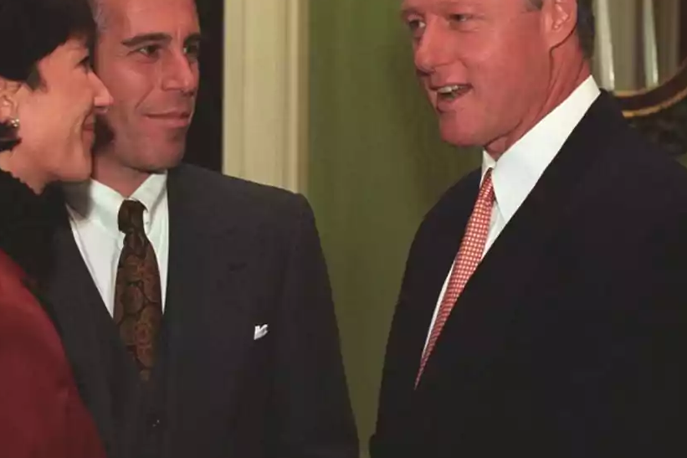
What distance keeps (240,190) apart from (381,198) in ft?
2.44

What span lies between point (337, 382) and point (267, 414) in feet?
0.37

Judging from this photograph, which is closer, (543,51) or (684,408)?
(684,408)

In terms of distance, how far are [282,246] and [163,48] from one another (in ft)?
1.15

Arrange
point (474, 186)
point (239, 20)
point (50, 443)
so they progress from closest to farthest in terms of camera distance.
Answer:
point (50, 443)
point (474, 186)
point (239, 20)

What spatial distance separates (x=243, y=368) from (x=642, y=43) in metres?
1.20

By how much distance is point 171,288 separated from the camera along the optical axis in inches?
69.5

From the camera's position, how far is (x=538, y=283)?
1366 mm

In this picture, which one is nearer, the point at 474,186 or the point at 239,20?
the point at 474,186

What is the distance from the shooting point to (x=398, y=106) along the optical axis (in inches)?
102

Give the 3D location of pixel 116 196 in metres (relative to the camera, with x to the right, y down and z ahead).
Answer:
(-0.33, -0.05, 1.80)

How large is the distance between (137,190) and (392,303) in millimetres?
919

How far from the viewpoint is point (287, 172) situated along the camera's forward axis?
8.44ft

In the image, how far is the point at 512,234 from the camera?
1.42 m

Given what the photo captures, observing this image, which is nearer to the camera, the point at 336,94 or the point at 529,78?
the point at 529,78

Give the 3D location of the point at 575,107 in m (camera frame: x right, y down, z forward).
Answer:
(0.28, -0.15, 1.49)

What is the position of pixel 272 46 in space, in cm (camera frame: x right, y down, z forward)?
(-15, -38, 255)

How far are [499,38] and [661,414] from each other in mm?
499

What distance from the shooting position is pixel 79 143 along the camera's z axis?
1407mm

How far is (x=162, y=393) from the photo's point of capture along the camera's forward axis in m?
1.70

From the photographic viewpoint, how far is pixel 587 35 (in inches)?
60.4

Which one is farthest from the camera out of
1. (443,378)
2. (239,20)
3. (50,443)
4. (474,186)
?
(239,20)

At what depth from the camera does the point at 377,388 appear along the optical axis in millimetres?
2603
